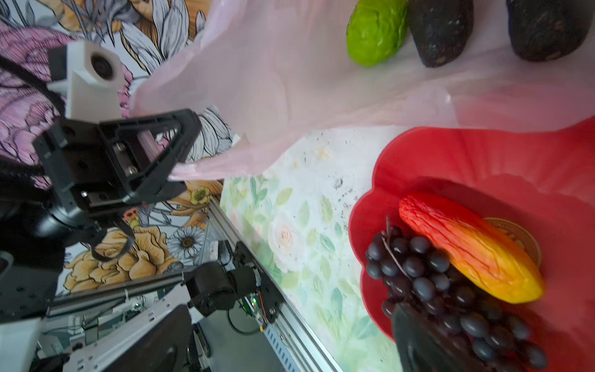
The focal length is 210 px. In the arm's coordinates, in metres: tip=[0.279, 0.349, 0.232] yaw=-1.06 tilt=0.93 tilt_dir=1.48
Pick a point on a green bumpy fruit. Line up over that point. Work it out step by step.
Green bumpy fruit: pixel (376, 27)
Spot straight below the gripper: (412, 251)
Gap right in the image ≈ -0.032 m
Gap up in the image ≈ 0.222 m
Image right, in the arm's axes = (cos(yaw), sin(yaw)) = (cos(-1.06), sin(-1.06)) = (0.489, -0.872)
Image up, in the arm's axes = (-sin(yaw), cos(yaw)) = (0.872, 0.489)
Move = gap right * image right + gap up * image up = -0.032 * (0.489, -0.872) + 0.222 * (0.872, 0.489) = (0.178, 0.136) m
Goal = tip + move = (0.279, 0.349) + (0.178, 0.136) = (0.457, 0.485) m
Distance to move = sqrt(0.178^2 + 0.136^2) = 0.224 m
Lined up before moving (within 0.02 m)? 0.224 >= 0.02, so no
